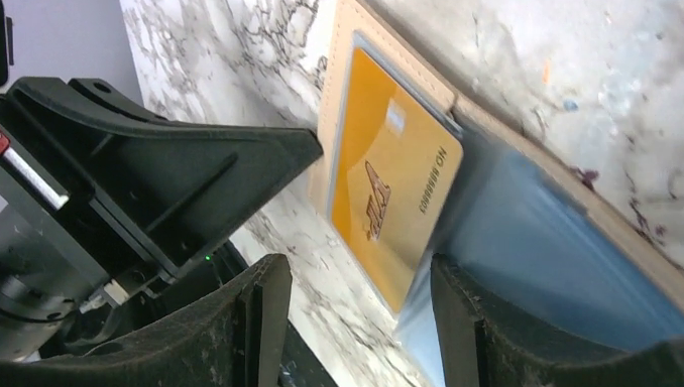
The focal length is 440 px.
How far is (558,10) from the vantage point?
9.3cm

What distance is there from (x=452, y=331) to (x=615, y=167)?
5.2 cm

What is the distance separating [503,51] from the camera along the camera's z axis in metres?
0.107

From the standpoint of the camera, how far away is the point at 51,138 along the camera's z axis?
7.27 inches

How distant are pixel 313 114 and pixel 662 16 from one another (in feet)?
0.466

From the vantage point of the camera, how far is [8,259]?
0.654 feet

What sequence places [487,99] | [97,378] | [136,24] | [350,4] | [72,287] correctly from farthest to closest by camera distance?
1. [136,24]
2. [72,287]
3. [350,4]
4. [487,99]
5. [97,378]

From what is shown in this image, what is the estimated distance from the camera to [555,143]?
0.336 feet

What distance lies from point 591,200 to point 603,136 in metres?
0.015

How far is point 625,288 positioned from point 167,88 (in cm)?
40.9

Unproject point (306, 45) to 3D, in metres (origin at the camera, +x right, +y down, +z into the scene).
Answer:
(-0.015, -0.062, 0.187)

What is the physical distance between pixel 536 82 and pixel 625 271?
48 mm

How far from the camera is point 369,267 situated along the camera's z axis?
0.180 metres

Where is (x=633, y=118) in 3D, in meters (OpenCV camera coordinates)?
(0.060, -0.016, 0.086)

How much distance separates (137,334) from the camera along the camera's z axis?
8.5 centimetres

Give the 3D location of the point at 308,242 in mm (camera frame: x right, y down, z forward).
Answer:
(-19, 28, 249)

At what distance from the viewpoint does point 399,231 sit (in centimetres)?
15.3

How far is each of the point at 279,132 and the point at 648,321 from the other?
0.475ft

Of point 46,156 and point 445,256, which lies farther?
point 46,156

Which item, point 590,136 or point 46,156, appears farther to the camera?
point 46,156

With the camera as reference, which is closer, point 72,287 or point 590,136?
point 590,136

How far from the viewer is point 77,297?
214mm

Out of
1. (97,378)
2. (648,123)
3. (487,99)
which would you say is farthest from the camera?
(487,99)
